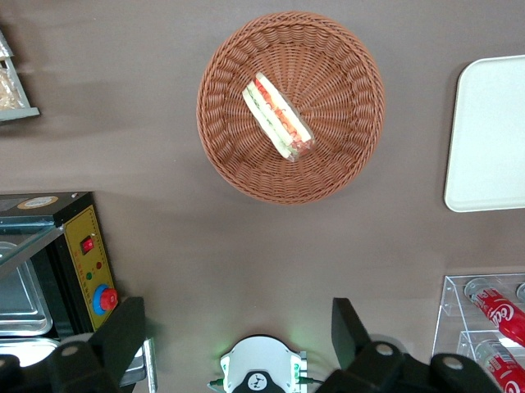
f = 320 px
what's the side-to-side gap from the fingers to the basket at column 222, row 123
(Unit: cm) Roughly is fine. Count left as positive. 6
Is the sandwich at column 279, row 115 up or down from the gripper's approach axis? up
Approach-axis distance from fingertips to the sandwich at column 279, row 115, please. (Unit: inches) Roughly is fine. 13
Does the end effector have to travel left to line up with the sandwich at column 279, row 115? nope
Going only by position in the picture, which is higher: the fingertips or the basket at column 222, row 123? the basket at column 222, row 123
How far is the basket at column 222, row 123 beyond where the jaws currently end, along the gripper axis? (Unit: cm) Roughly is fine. 40
